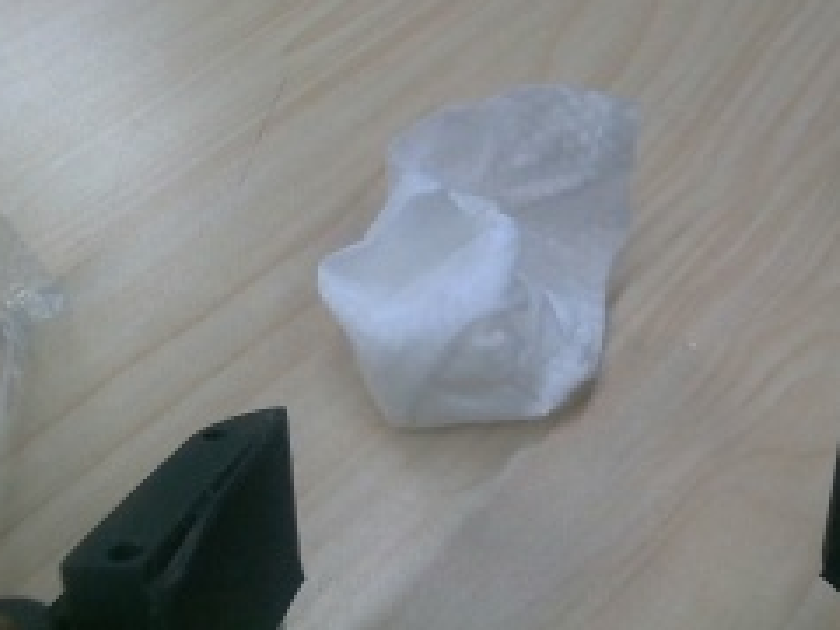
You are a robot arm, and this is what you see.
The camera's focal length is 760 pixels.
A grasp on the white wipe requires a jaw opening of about 2.5 in.
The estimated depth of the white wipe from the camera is 5.8 in.
